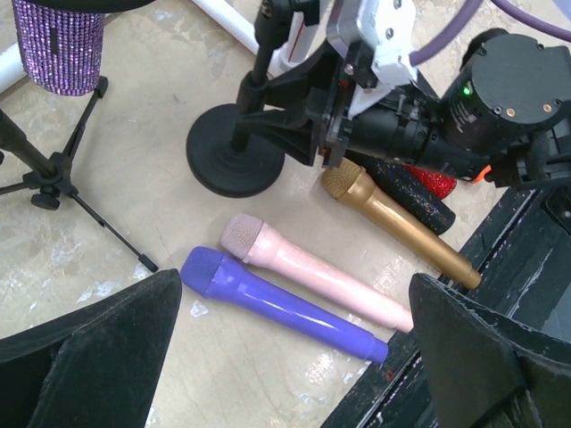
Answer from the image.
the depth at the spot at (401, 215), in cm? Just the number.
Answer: 44.1
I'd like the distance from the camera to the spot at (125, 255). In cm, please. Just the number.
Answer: 39.8
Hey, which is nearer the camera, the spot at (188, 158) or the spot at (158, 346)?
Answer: spot at (158, 346)
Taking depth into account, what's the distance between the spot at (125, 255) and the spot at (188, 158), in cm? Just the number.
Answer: 12.0
